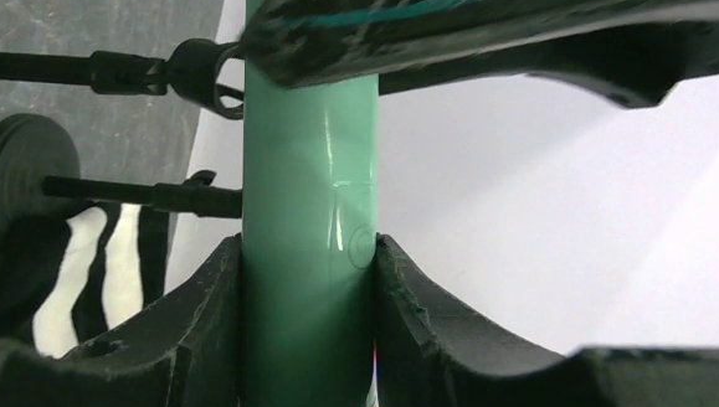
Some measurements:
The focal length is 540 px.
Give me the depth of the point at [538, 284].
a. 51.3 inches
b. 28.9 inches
b
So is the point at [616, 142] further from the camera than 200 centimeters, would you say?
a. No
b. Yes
a
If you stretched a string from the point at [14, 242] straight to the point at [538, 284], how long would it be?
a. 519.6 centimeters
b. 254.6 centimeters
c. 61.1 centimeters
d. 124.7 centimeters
c
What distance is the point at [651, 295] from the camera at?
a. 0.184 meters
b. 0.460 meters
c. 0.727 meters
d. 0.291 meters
c
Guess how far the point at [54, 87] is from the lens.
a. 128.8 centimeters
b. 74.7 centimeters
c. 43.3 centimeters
c
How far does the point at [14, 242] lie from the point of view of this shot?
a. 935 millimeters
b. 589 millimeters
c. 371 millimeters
c
